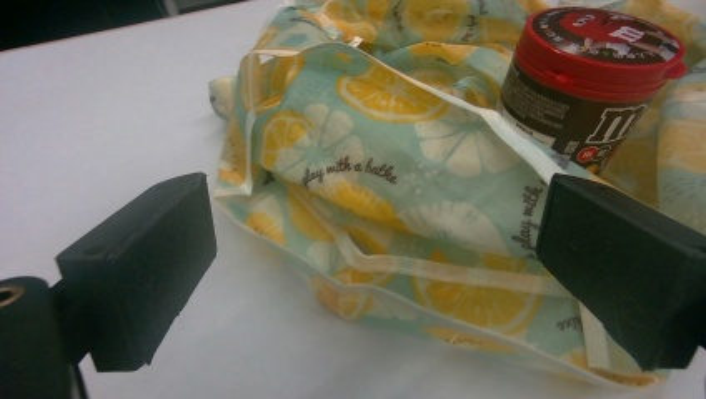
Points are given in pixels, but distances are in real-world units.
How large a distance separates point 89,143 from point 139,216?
7.64 inches

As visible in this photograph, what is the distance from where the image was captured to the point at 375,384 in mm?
132

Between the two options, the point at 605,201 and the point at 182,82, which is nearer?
the point at 605,201

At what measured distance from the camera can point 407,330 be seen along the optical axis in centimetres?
14.1

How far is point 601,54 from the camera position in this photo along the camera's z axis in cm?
14.9

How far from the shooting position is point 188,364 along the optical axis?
13.5 centimetres

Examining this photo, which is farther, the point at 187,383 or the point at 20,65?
the point at 20,65

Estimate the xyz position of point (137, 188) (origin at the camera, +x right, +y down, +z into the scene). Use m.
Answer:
(-0.116, -0.006, 0.194)

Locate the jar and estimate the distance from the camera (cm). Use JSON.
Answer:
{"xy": [593, 82], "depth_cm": 14.9}

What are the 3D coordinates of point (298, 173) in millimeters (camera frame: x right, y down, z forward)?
(-23, -11, 153)

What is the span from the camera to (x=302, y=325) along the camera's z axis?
14.6cm

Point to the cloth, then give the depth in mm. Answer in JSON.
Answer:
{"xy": [375, 167], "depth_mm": 139}

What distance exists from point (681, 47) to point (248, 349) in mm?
220

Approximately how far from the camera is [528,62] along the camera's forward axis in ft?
0.541

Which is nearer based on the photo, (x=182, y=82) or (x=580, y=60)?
(x=580, y=60)

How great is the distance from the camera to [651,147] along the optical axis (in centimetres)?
19.1

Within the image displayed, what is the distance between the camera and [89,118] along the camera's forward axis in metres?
0.236

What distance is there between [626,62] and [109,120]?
28.6 centimetres
